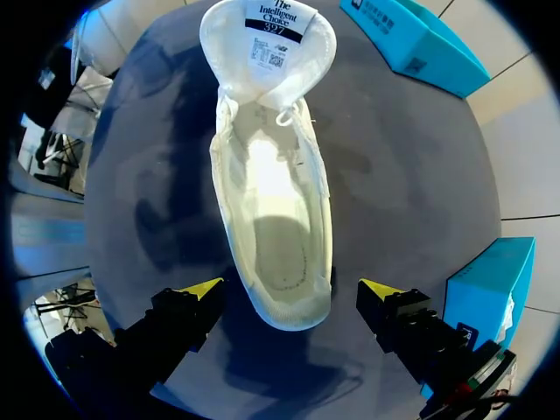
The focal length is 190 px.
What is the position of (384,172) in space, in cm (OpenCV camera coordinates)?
(12.5, -5.8, 22.4)

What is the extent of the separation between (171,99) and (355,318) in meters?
0.426

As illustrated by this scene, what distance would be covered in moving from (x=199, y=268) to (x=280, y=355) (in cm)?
15.8

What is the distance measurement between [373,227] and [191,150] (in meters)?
0.254

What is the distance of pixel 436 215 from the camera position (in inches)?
9.01

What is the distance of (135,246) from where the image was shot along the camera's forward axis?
187 millimetres

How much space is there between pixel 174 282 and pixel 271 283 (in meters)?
0.129

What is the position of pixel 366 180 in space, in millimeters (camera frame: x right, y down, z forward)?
(95, -44, 220)

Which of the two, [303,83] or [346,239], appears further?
[346,239]

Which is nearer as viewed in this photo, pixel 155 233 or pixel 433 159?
pixel 155 233

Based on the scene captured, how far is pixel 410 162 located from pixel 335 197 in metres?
0.142

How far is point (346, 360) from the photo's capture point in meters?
0.203

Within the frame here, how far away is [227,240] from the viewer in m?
0.201

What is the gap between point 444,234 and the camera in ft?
0.752

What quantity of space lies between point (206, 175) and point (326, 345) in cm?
27.2

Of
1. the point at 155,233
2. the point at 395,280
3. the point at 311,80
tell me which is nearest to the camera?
the point at 311,80

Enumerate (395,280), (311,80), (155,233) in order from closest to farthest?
(311,80), (155,233), (395,280)

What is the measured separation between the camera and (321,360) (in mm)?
200

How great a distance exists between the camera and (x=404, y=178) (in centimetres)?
22.7

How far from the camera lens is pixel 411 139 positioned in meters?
0.234

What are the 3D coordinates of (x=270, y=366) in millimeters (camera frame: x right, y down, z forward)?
(-30, 212, 194)

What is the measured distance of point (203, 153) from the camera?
0.670ft

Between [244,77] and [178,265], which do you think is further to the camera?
[178,265]
